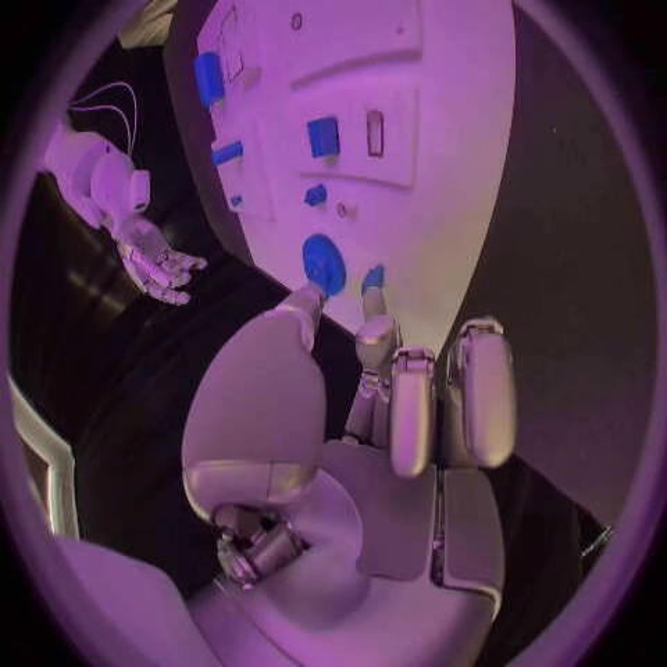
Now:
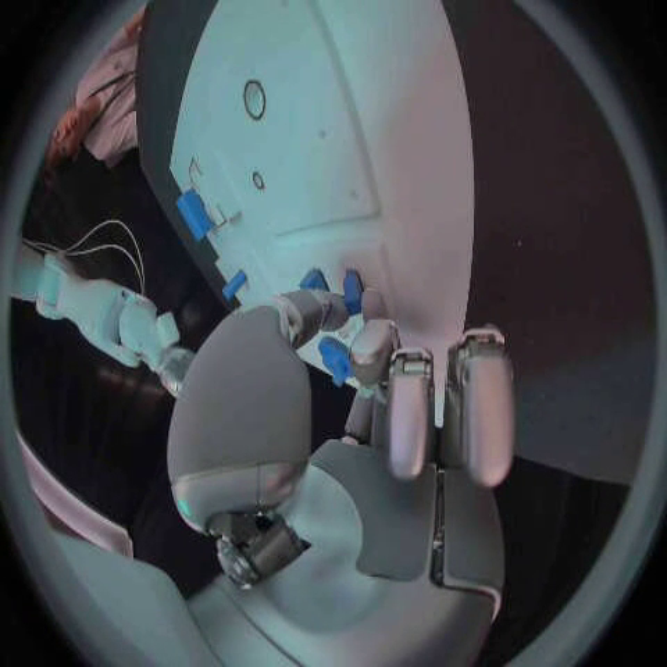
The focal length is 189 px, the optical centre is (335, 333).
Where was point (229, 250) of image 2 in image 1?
[233, 120]
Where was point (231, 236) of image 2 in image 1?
[240, 102]
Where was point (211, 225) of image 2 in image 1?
[223, 88]
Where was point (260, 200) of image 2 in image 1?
[291, 42]
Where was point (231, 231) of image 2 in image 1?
[242, 95]
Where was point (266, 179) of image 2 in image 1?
[306, 19]
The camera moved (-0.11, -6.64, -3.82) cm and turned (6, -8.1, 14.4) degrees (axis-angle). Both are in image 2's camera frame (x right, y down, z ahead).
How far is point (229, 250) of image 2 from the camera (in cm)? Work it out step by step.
Same point in image 1: (233, 120)
Lens distortion: too large to triangulate
Depth by eye: about 24.6 cm
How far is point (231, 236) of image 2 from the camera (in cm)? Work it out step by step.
Same point in image 1: (240, 102)
Lens distortion: too large to triangulate
Depth by eye: about 21.9 cm
